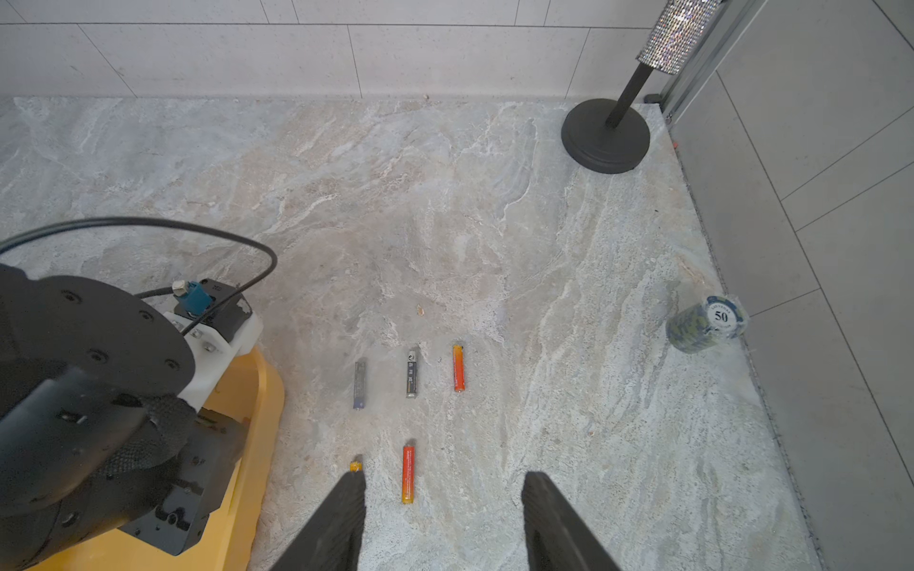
Question: Is the orange battery near 458,349 inside 22 inches of the manipulator's finger tips? Answer yes or no.
Answer: yes

